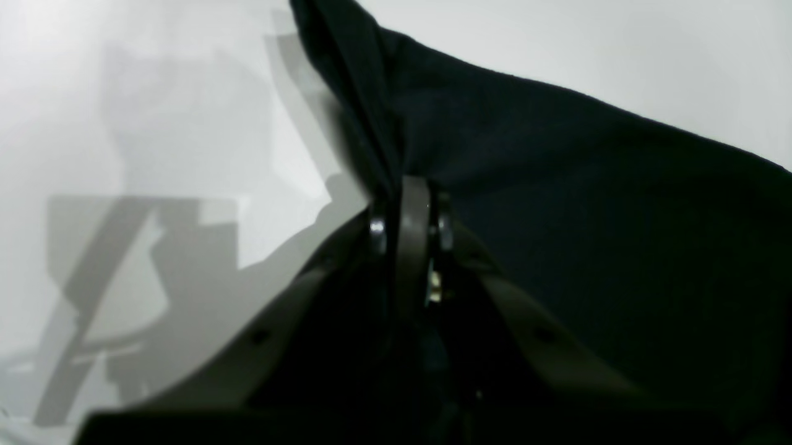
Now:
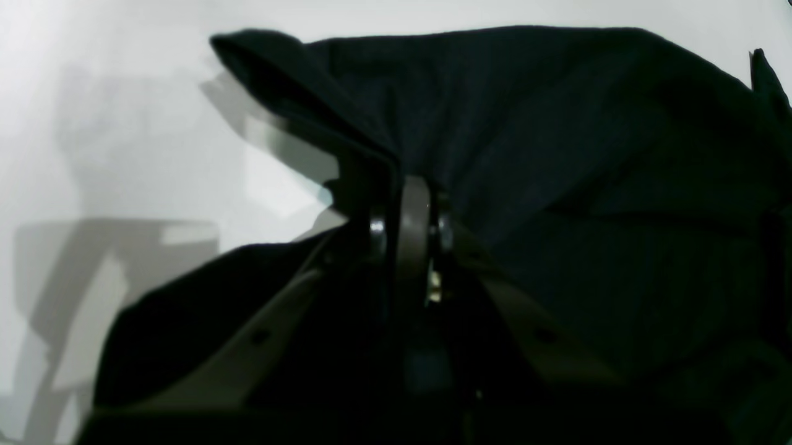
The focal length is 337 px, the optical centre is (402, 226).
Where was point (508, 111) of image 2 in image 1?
[546, 181]
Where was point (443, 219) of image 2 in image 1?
on the gripper
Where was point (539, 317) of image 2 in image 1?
on the gripper
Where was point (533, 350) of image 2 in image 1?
on the gripper
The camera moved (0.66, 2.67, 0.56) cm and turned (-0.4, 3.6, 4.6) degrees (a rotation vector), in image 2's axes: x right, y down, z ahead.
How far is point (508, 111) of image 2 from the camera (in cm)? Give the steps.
Match in image 1: (546, 181)
Lens distortion: small
With the camera's turn undone = (546, 181) rotated by (0.4, -3.6, -4.6) degrees = (518, 169)
Disparity in y = 169 - 111 = 58 px
Pixels from centre = 169 - 226 = -57 px
Depth = (focal length * move down - pixels from centre * move ahead) / disparity = (337 * 2.67 - (-57) * 0.56) / 58 = (899.79 - (-31.92)) / 58 = 931.71 / 58 = 16.1 cm
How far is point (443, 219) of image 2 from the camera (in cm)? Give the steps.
Match in image 1: it moves with the camera, so can't triangulate
Estimated depth ~ 9.8 cm
